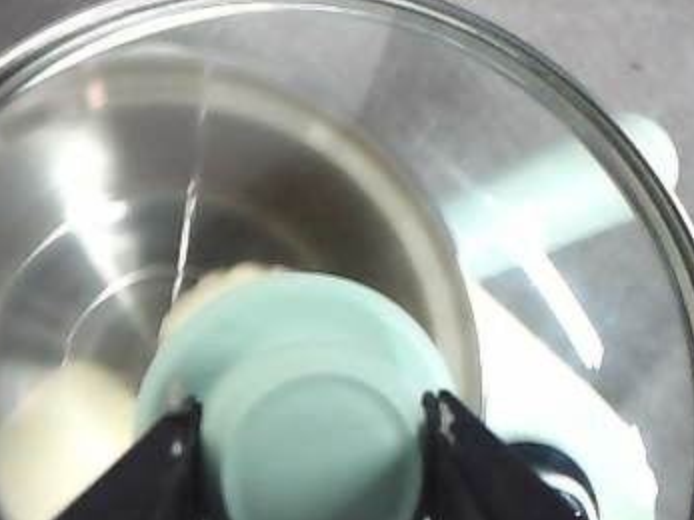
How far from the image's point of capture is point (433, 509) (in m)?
0.113

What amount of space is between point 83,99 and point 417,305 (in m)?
0.090

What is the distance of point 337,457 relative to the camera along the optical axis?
0.362 ft

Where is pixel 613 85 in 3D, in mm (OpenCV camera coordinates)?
(119, -78, 407)

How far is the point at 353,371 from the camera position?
0.112 meters

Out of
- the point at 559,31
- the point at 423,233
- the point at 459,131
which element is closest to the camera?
the point at 423,233

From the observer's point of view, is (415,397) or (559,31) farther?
(559,31)

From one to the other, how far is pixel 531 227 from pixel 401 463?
26.8 cm

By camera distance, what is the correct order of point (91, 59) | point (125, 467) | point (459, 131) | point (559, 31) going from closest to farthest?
point (125, 467), point (91, 59), point (459, 131), point (559, 31)

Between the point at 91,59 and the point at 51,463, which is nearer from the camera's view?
the point at 91,59

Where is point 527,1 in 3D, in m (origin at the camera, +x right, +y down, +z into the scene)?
(0.081, -0.116, 0.405)

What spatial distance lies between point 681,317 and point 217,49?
0.328ft

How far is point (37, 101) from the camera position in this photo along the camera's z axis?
0.507 feet

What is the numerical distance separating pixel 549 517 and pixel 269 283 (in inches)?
1.93

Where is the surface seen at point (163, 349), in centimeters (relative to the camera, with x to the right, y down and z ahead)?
(-2.5, 1.2, 12.6)

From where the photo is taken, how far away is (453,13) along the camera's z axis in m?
0.163

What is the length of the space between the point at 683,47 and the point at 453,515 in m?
0.365

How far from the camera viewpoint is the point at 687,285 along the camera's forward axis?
0.162 metres

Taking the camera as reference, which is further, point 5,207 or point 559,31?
point 559,31

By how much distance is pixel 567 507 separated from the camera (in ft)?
0.304

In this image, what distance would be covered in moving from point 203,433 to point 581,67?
0.334 m

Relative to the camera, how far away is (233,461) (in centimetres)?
10.8

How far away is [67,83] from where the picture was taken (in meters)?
0.159
